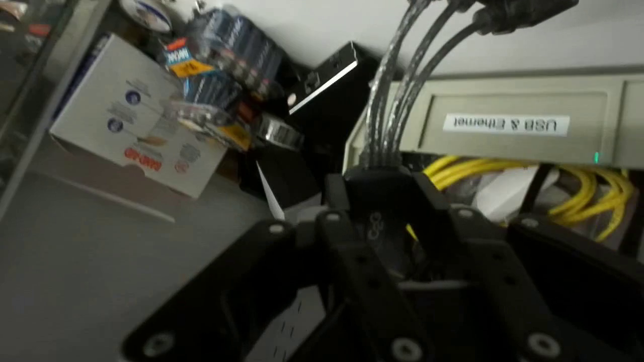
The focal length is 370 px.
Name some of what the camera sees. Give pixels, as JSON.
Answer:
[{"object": "extension cables", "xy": [377, 115]}]

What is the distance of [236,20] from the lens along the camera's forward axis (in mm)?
402
